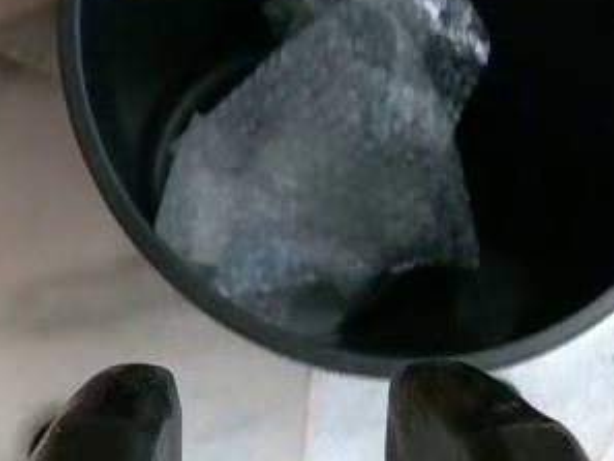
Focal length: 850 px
### What is the depth value of the surface at x=114, y=164?
About 35.2 cm

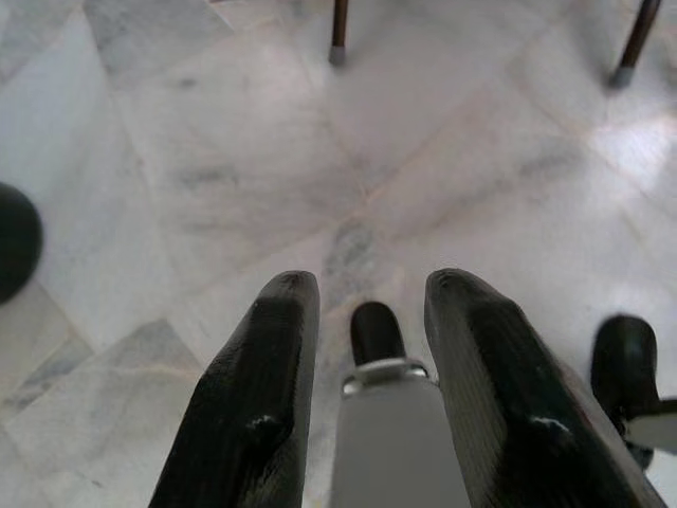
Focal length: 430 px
### What is the depth value of the surface at x=96, y=460?
About 66.8 cm

